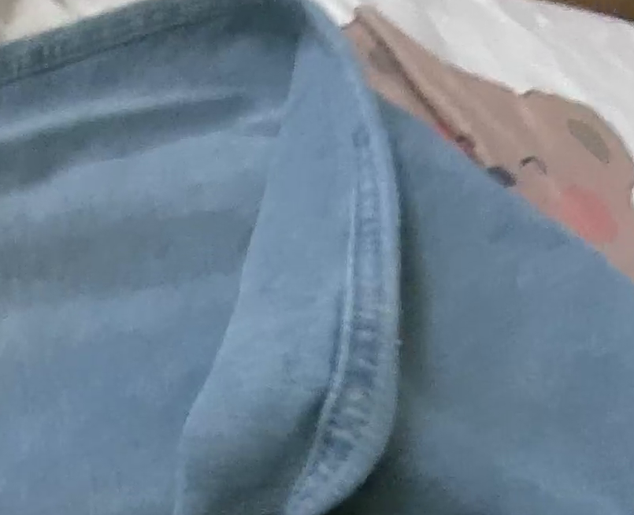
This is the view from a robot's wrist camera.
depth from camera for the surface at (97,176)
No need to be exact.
22 centimetres
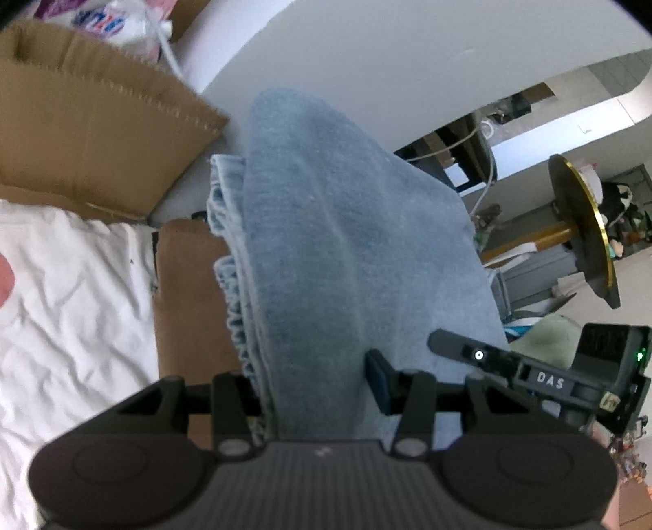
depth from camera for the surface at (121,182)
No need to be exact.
25 centimetres
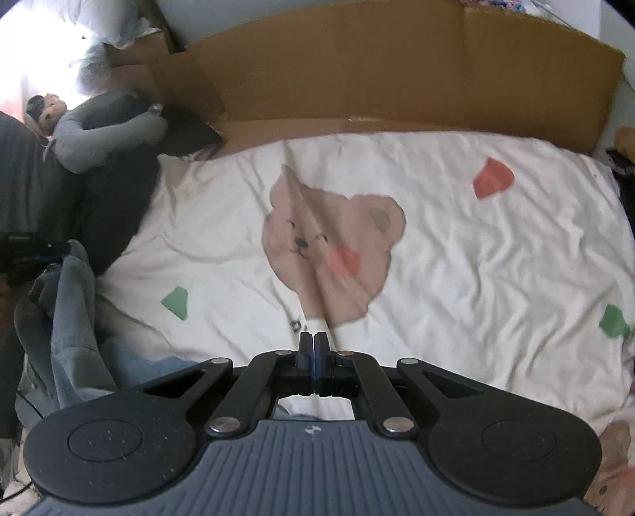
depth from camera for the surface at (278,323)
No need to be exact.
31 centimetres
